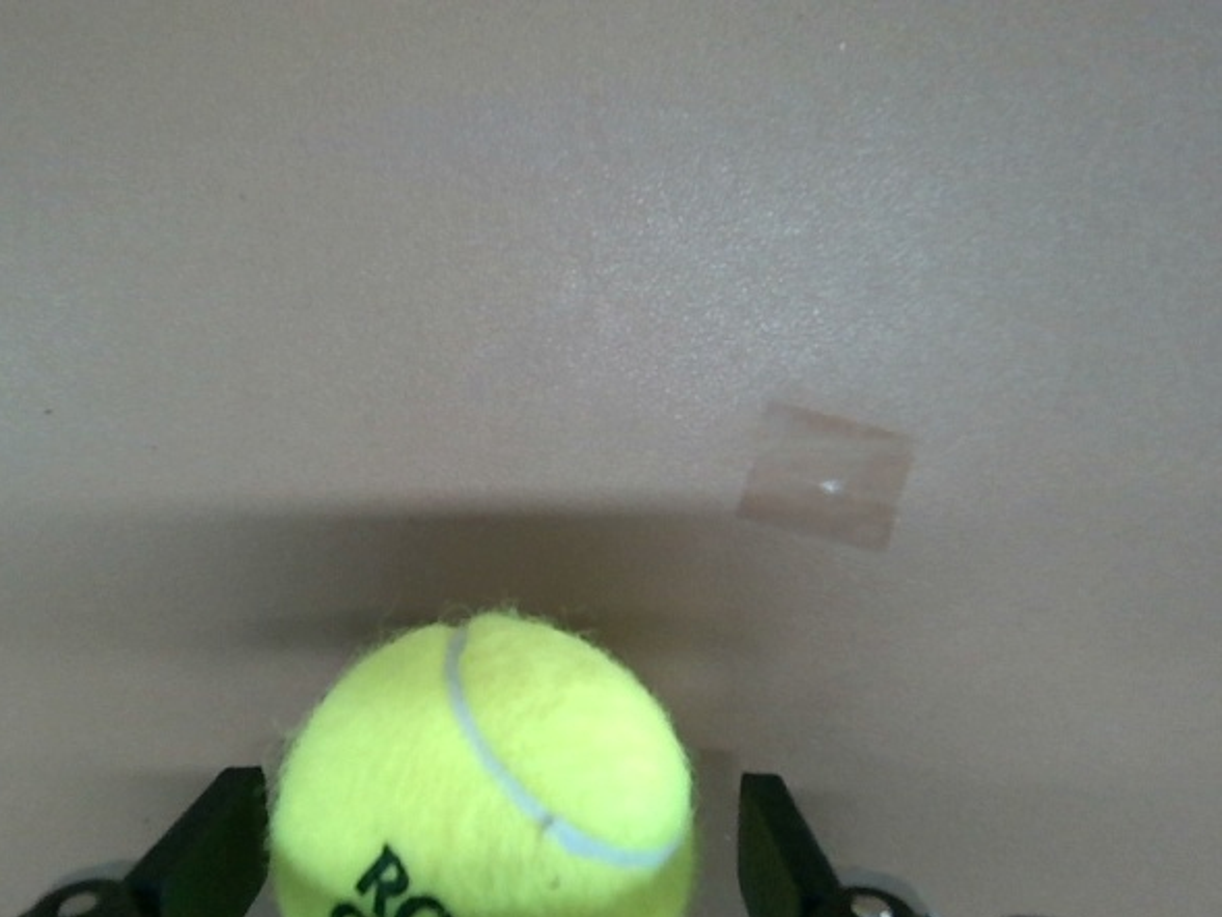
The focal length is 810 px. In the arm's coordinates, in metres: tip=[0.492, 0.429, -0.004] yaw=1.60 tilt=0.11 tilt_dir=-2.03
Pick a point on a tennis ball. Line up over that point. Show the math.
Tennis ball: pixel (486, 812)
Where the gripper would land: (510, 793)
Gap right in the picture ≈ 0.007 m, ignoring height (the point only appears left of the landing spot because of the viewpoint)
Gap up in the picture ≈ 0.023 m, ignoring height (the point only appears below the landing spot because of the viewpoint)
Picture right, in the arm's axes = (cos(yaw), sin(yaw)) = (cos(1.60), sin(1.60)) = (-0.029, 1.000)
Picture up, in the arm's axes = (-sin(yaw), cos(yaw)) = (-1.000, -0.029)
Move = gap right × picture right + gap up × picture up = 0.007 × (-0.029, 1.000) + 0.023 × (-1.000, -0.029) = (-0.023, 0.006) m
New position = tip + move = (0.492, 0.429) + (-0.023, 0.006) = (0.469, 0.435) m
Distance to move = √((-0.023)² + 0.006²) = 0.024 m
Lined up to begin with (within 0.02 m)? 0.024 ≥ 0.02, so no
